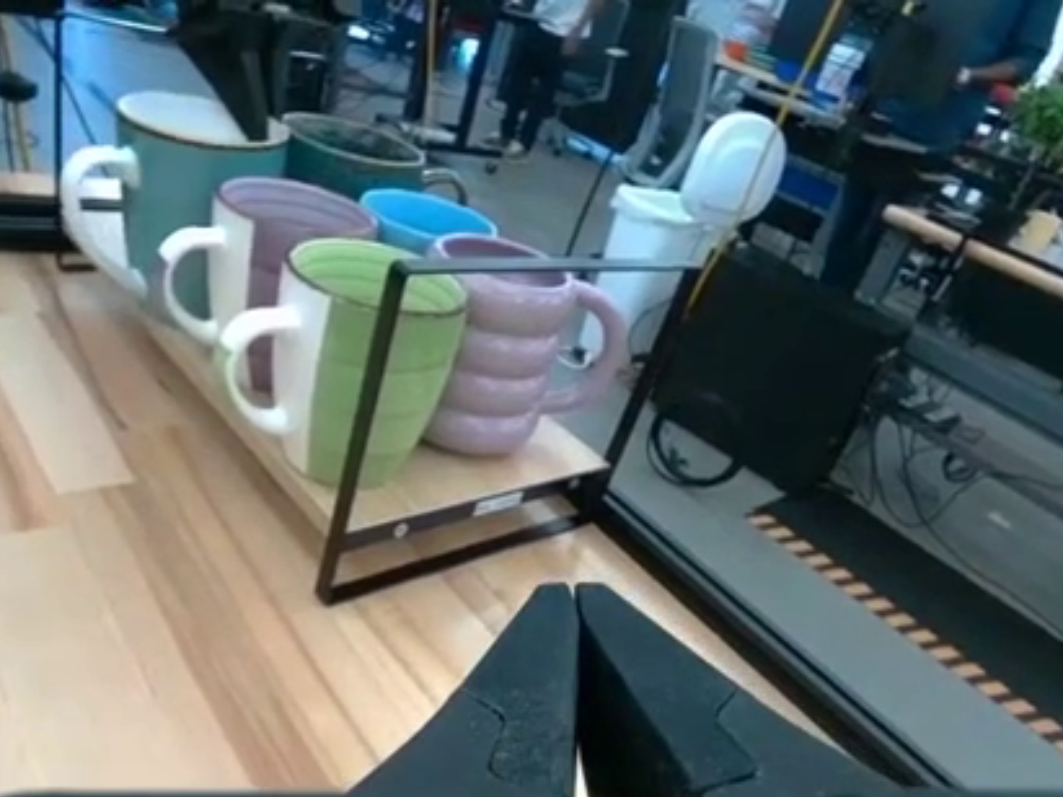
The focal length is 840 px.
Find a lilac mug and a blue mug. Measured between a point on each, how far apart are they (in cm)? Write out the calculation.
Lilac mug: pixel (275, 216), depth ≈ 43.1 cm
Blue mug: pixel (417, 218), depth ≈ 53.5 cm
Gap in the image plane ≈ 7.0 cm
Depth gap = 53.5 - 43.1 = 10.4 cm
Distance = √(gap in the image plane² + depth gap²) = √(7.0² + 10.4²) = 12.5 cm
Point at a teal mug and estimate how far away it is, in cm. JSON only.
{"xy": [182, 151], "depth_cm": 46.6}
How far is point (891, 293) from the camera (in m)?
2.698
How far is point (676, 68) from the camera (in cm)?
324.2
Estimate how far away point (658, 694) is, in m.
0.074
